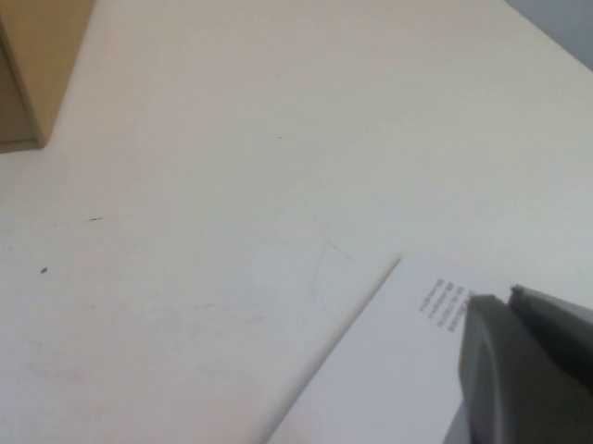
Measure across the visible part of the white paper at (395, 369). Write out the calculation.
Physical size ≈ 6.1 cm
Edges: (345, 334), (456, 412)
Size in pixels = √((456 - 345)² + (412 - 334)²) = 136 px
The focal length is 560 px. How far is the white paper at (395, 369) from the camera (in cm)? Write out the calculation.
Depth = focal length · physical size / size in pixels = 560 · 6.1 / 136 = 25.1 cm
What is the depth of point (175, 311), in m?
0.292
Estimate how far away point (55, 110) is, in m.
0.450
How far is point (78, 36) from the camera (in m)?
0.550
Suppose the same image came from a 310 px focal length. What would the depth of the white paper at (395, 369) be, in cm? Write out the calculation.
Depth = focal length · physical size / size in pixels = 310 · 6.1 / 136 = 13.9 cm
